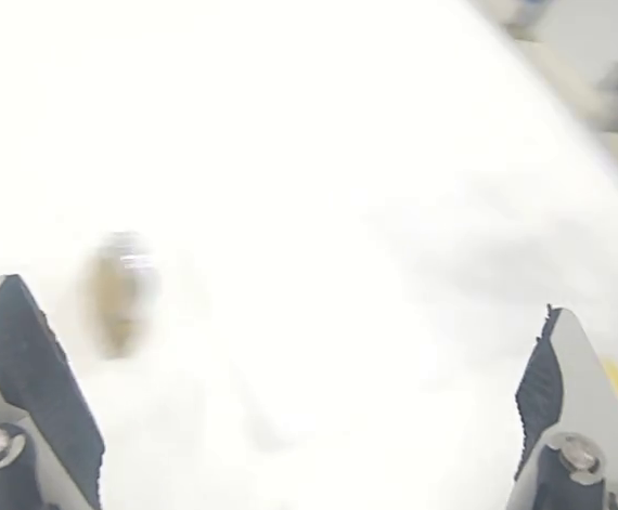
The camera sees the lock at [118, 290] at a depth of 25.2cm.
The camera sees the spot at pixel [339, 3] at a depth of 59.9cm.
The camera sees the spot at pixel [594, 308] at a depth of 52.1cm.
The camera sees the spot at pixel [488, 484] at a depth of 32.7cm.
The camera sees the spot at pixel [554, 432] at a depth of 8.6cm.
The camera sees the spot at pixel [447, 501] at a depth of 30.3cm.
